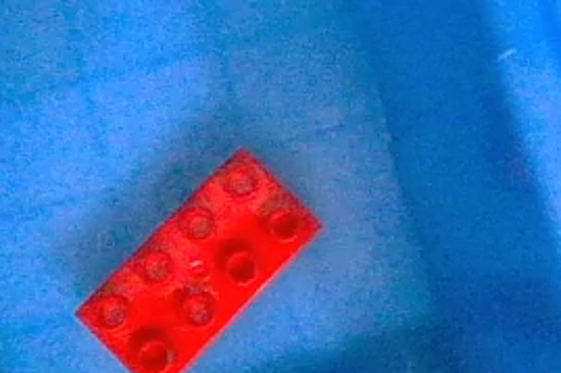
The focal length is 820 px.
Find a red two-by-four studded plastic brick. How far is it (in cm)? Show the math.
Location: (199, 271)
Edge pixels: (116, 354), (284, 186)
Apparent size = sqrt((284 - 116)^2 + (354 - 186)^2) = 238 px
Physical size: about 6.3 cm
Distance from the camera = focal length * physical size / apparent size = 820 * 6.3 / 238 = 21.7 cm
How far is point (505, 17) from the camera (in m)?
0.141
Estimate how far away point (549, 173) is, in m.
0.137
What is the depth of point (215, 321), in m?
0.217
